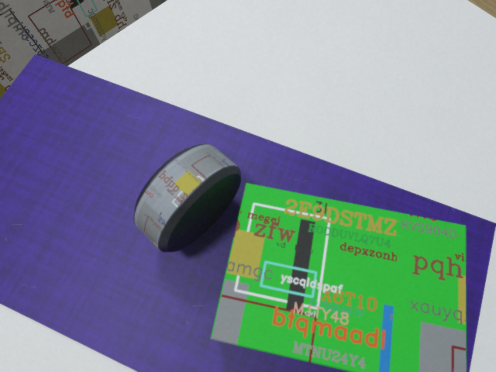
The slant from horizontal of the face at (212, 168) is 30 deg.
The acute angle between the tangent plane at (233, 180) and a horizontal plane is 90 deg.
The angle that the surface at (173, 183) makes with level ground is 7 deg.
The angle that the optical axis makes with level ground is 69 deg.
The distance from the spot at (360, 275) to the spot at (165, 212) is 14 cm.
